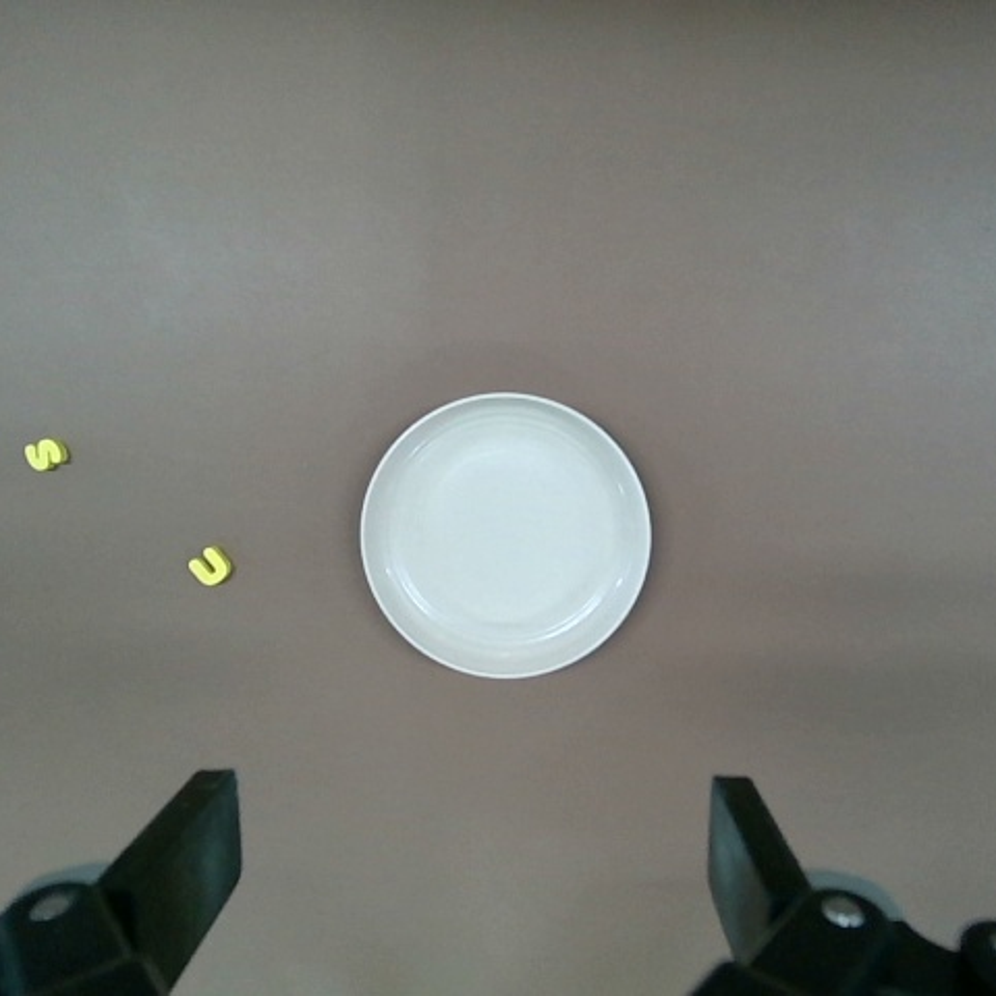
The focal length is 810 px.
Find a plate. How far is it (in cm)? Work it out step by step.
Pixel: (503, 538)
Edge pixels: (362, 536), (650, 536)
Apparent size = 650 - 362 = 288 px
Real size ≈ 19.8 cm
Depth = focal length × real size / apparent size = 810 × 19.8 / 288 = 55.7 cm
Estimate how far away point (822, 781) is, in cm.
59.6
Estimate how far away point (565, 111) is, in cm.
53.0
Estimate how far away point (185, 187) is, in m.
0.542
